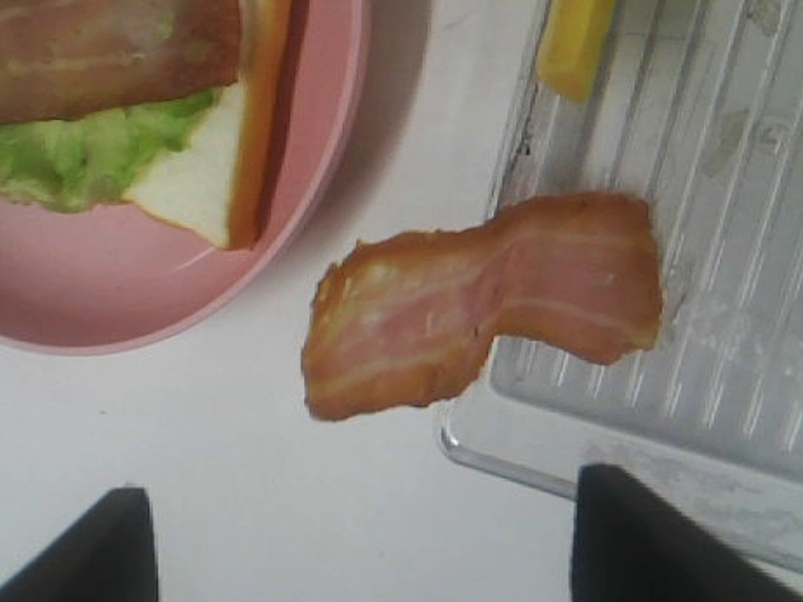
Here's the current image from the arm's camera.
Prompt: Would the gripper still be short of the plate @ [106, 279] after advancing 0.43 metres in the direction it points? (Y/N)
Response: N.

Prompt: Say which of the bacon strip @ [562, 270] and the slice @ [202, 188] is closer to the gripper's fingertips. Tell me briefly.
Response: Go with the bacon strip.

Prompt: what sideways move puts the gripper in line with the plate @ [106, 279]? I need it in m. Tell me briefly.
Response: Roughly 0.081 metres left.

